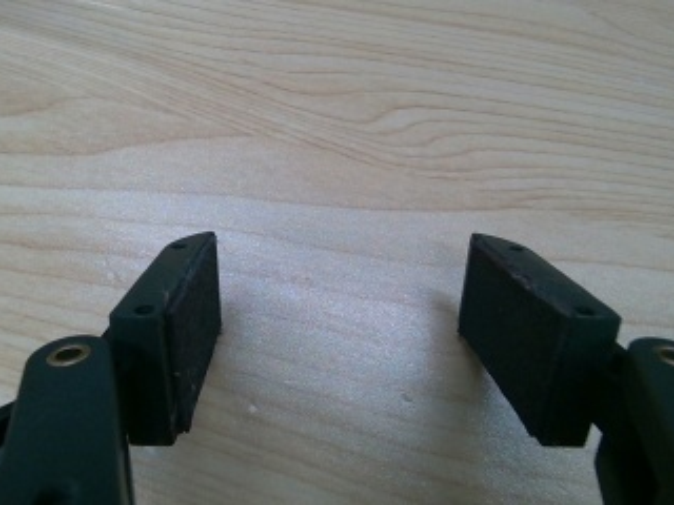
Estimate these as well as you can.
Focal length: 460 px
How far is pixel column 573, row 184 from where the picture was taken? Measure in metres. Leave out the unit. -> 0.138
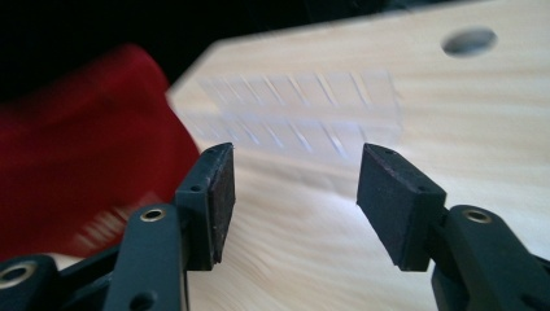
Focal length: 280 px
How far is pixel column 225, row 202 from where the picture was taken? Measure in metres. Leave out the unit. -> 0.089
